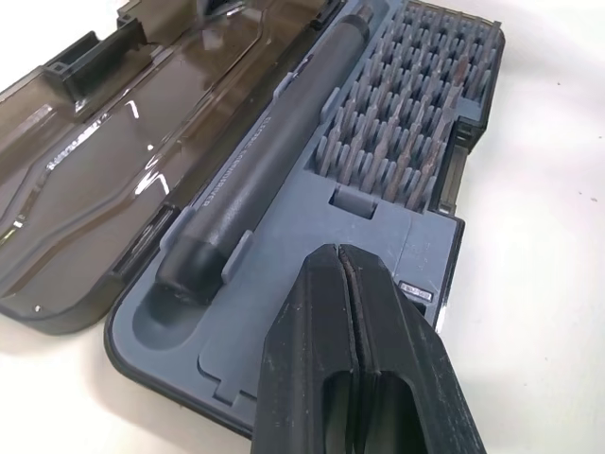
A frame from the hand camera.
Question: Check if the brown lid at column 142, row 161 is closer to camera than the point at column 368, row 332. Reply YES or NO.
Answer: NO

